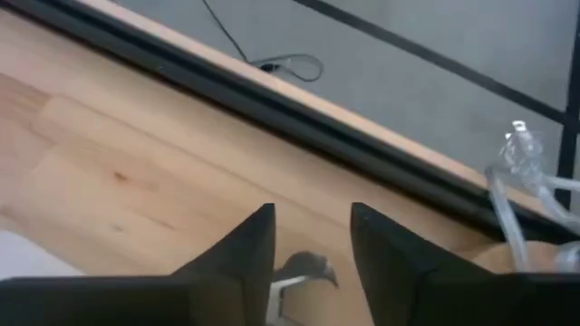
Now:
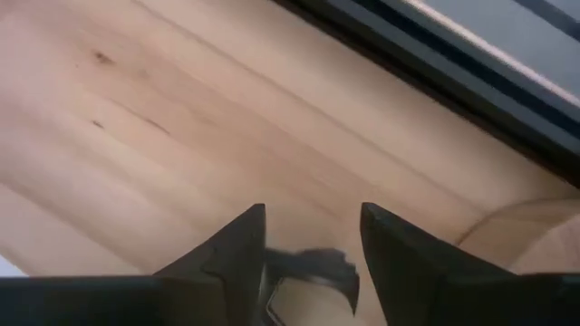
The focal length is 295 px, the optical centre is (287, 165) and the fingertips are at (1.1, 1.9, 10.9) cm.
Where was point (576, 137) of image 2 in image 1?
[471, 201]
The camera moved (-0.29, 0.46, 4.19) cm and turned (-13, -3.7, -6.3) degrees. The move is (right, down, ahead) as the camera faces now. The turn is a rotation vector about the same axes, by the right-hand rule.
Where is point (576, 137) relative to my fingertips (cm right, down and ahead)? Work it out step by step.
Match in image 1: (471, 201)
Lens distortion: small
With the camera's turn undone = (471, 201) rotated by (13, 3.7, 6.3) degrees = (495, 156)
Disparity in x = 495 − 576 = -81 px
Pixels from centre = 495 − 287 = 208 px
Depth = (focal length × move right − pixels from centre × move ahead) / disparity = (295 × (-0.29) − 208 × 4.19) / (-81) = (-85.55 − 871.52) / (-81) = -957.07 / (-81) = 11.8 cm
Right of the camera = (x − centre x) × depth / focal length = (576 − 287) × 11.8 / 295 = 11.6 cm
Down from the camera = (y − centre y) × depth / focal length = (137 − 165) × 11.8 / 295 = -1.1 cm
From the fingertips = (right, down, depth) − fingertips = (11.6, -1.1, 11.8) − (1.1, 1.9, 10.9) = (10.5, -3.0, 0.9) cm
Between the fingers? no
